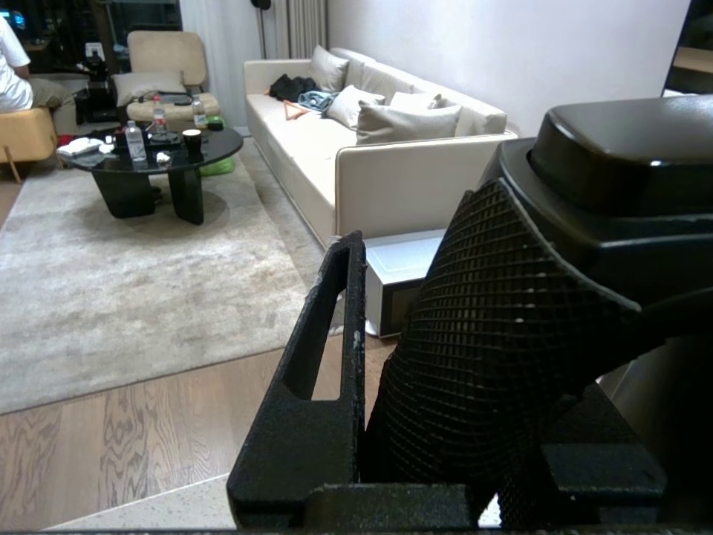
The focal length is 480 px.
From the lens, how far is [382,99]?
9.812 feet

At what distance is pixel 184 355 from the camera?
1.904 m

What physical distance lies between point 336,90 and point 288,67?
59.3 centimetres

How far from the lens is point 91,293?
88.76 inches

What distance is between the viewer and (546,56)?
6.104ft

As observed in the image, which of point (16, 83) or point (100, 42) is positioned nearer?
point (16, 83)

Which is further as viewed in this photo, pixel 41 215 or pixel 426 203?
pixel 41 215

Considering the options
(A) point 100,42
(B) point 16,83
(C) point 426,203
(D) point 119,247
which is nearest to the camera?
(C) point 426,203

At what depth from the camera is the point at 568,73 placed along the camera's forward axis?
1.774m

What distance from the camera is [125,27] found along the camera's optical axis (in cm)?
408.4

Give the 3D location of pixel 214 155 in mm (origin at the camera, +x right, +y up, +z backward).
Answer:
(-771, 608, -2641)

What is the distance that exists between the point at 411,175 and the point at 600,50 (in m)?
0.804

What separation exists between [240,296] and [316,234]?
0.503 m

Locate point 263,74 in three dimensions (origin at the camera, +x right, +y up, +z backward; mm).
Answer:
(-748, 1554, -3904)

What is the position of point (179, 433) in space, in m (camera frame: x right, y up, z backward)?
(-0.578, -0.543, -1.575)

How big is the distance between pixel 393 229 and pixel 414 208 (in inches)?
5.13

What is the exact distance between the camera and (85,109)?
14.458 feet

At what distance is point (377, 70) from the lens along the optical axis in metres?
3.156

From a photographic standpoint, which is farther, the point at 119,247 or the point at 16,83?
the point at 16,83

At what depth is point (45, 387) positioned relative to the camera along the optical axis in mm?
1742

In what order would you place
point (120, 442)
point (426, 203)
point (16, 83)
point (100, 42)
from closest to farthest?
point (120, 442) → point (426, 203) → point (16, 83) → point (100, 42)

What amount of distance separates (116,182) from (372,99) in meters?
1.605

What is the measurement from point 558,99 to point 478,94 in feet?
1.808
